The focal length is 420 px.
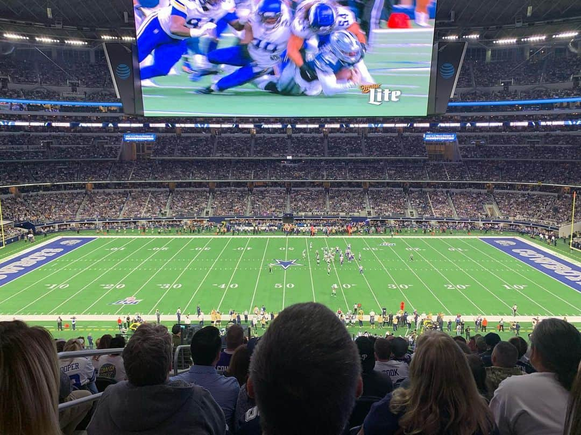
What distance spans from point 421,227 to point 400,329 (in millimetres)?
27437

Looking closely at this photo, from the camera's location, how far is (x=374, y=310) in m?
24.2

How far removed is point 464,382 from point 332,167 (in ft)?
182

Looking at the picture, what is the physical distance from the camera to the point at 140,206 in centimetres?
5128

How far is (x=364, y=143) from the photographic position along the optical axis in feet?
195

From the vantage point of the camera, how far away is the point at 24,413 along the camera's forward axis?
1677 mm

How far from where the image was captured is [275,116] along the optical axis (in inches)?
1553

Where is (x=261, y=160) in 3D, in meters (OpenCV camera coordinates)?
(-4.12, -7.98, 58.44)

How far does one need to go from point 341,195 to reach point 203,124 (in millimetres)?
20467

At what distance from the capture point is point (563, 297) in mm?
25891

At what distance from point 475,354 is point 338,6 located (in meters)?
34.6

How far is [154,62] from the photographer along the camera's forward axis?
118ft

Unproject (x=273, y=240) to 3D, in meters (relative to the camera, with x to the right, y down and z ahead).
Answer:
(-1.75, 2.34, 41.66)

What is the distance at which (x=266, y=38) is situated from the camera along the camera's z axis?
116 ft

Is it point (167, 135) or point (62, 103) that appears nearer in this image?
point (62, 103)

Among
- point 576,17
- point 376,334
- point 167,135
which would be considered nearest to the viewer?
point 376,334

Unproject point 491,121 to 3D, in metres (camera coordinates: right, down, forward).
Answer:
(26.11, -12.44, 53.88)

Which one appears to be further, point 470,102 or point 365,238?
point 470,102

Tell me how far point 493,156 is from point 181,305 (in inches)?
1859

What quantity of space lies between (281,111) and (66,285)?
23125mm

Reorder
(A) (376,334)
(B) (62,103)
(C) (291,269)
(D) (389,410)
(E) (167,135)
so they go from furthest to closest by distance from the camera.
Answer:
(E) (167,135)
(B) (62,103)
(C) (291,269)
(A) (376,334)
(D) (389,410)

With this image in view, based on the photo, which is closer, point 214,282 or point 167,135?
point 214,282

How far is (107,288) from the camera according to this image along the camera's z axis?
2791 centimetres
